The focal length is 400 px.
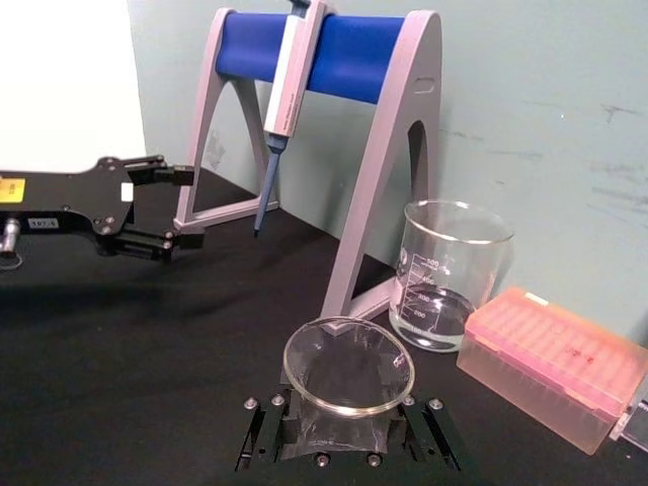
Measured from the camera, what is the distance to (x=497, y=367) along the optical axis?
318 mm

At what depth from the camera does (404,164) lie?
17.59 inches

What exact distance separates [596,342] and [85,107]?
40.35 inches

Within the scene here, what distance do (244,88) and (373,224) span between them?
29.8 centimetres

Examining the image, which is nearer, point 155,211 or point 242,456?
point 242,456

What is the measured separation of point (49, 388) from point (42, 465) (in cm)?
6.6

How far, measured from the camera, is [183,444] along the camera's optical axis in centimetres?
26.0

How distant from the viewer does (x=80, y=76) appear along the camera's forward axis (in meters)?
0.863

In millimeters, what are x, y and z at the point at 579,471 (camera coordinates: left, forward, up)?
(-175, 268, -155)

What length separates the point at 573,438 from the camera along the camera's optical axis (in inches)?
11.25

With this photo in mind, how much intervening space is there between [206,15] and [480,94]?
508 millimetres

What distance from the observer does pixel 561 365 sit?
0.945 feet

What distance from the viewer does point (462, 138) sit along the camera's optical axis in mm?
391

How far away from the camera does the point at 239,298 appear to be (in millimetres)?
413

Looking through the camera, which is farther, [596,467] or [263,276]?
[263,276]

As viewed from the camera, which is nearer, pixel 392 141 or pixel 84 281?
pixel 392 141

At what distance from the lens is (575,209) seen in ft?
1.095

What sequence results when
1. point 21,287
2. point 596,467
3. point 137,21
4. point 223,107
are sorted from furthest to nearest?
point 137,21 → point 223,107 → point 21,287 → point 596,467

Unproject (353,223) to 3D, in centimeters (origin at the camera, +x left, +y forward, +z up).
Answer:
(-2.8, 33.9, 1.7)

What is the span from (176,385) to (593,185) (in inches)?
14.41

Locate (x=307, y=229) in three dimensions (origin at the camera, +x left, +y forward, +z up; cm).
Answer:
(2.0, 57.7, 2.0)

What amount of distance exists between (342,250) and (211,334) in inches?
5.52

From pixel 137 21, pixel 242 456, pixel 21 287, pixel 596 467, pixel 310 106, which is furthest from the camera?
pixel 137 21
